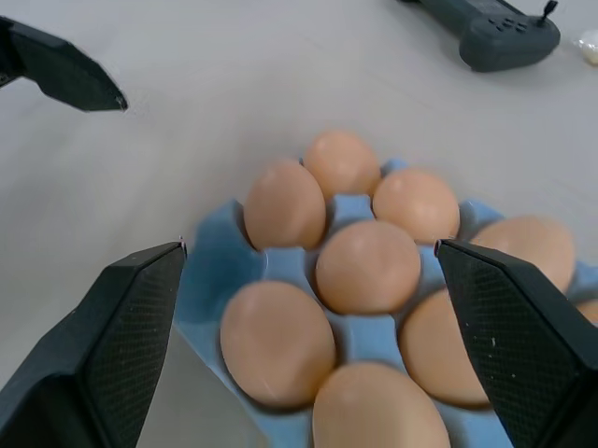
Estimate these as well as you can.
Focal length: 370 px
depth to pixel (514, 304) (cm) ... 7
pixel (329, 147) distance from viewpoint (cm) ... 19
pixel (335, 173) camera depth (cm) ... 19
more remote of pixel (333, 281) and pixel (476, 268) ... pixel (333, 281)
